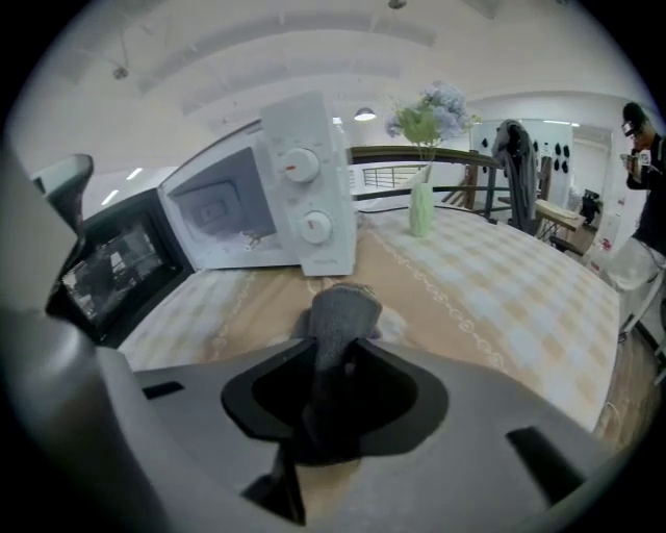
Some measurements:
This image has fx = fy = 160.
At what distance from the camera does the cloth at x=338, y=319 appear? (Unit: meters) 0.107
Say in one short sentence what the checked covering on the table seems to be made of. It seems to be made of fabric.
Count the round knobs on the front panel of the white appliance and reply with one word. Two
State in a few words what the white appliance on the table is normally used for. Heating food
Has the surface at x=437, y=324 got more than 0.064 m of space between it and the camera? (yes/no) Yes.
